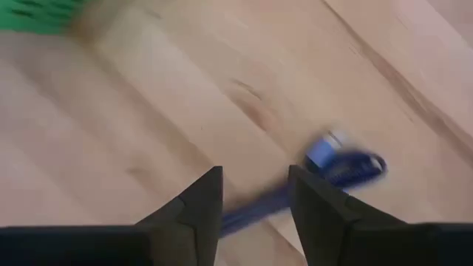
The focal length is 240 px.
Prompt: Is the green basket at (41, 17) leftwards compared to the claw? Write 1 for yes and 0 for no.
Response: 1

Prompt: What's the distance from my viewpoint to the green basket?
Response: 14.8cm.

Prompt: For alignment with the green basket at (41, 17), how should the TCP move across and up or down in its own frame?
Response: Left: 13.1cm, then up: 7.2cm.

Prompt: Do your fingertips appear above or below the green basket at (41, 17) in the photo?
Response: Below.

